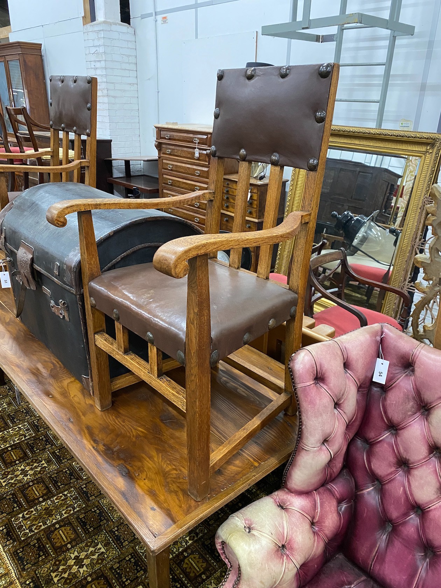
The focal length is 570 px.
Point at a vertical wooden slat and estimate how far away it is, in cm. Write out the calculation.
Pixel: (308, 240)
Opposite edges: (287, 411), (334, 63)
Apparent span = √((334 - 287)² + (411 - 63)²) = 351 px
Real span ≈ 106.9 cm
Distance = focal length × real span / apparent span = 570 × 106.9 / 351 = 173.6 cm
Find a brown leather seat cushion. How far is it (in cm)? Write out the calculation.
Pixel: (170, 306)
Opposite edges: (90, 295), (295, 306)
Apparent span = √((295 - 90)² + (306 - 295)²) = 205 px
Real span ≈ 58.3 cm
Distance = focal length × real span / apparent span = 570 × 58.3 / 205 = 162.1 cm
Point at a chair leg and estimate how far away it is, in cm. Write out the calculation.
Pixel: (197, 377)
Opposite edges: (197, 257), (197, 498)
Apparent span = 498 - 257 = 241 px
Real span ≈ 61.1 cm
Distance = focal length × real span / apparent span = 570 × 61.1 / 241 = 144.5 cm
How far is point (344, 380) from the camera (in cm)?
146.1
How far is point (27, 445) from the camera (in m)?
2.176
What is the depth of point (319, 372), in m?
1.422
